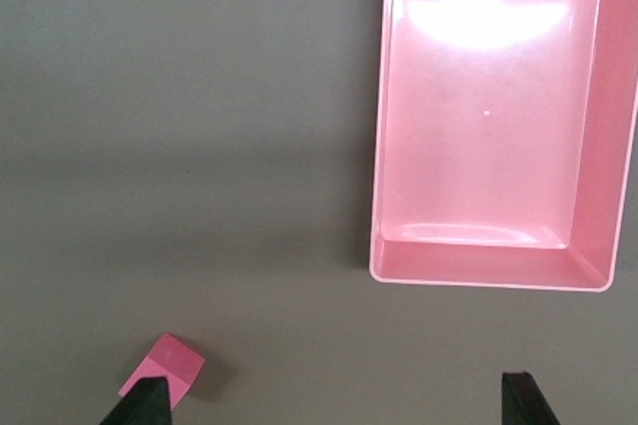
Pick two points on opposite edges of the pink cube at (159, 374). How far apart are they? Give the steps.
True size: about 5.8 cm
Edges: (143, 362), (185, 394)
Apparent size = sqrt((185 - 143)^2 + (394 - 362)^2) = 53 px
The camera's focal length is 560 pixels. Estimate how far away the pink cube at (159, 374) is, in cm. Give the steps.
Distance = focal length * true size / apparent size = 560 * 5.8 / 53 = 61.3 cm
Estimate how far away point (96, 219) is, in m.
0.646
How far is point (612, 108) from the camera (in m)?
0.554
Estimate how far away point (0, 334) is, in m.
0.675
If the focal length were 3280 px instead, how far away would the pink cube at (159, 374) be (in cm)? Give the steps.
Distance = focal length * true size / apparent size = 3280 * 5.8 / 53 = 358.9 cm
